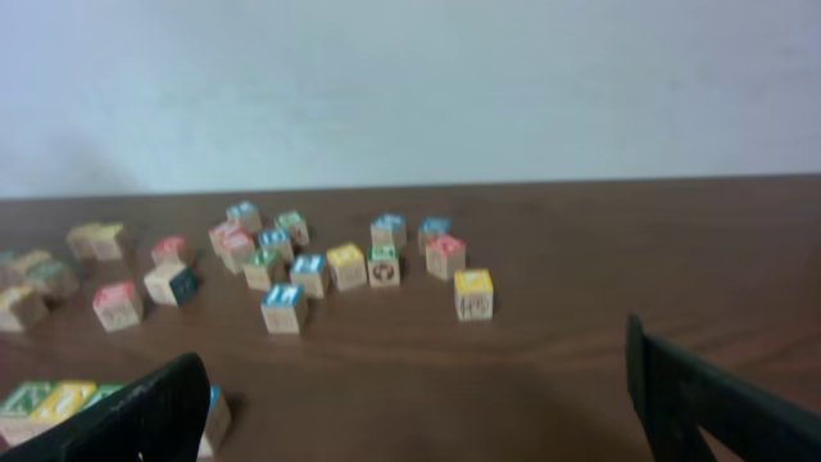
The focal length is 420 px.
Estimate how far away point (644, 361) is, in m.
0.087
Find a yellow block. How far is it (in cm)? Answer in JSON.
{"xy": [475, 282], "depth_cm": 35.7}
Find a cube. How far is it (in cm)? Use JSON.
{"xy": [284, 302], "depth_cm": 35.1}
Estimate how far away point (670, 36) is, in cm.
51.5
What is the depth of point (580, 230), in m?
0.486
